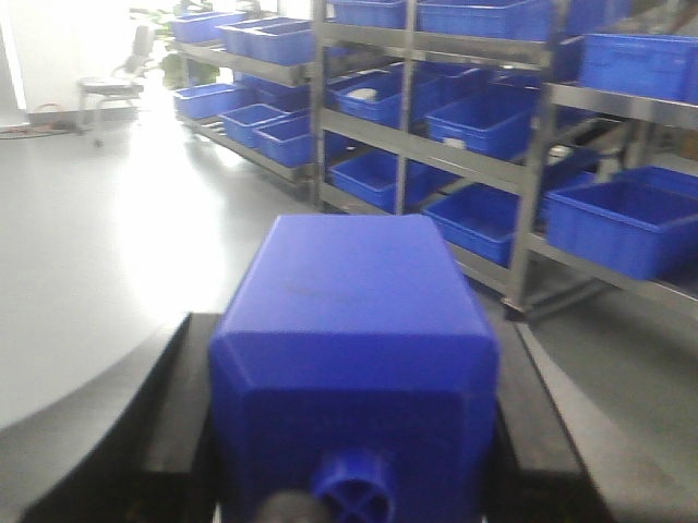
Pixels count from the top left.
The distance from the camera to the surface at (370, 168) is 2.75 m.
From the viewpoint of this photo, the surface at (641, 284) is 1.53 m away.
Looking through the camera, the surface at (173, 205) is about 2.96 m away.
The range from the camera to the surface at (413, 243) is 0.11 m.
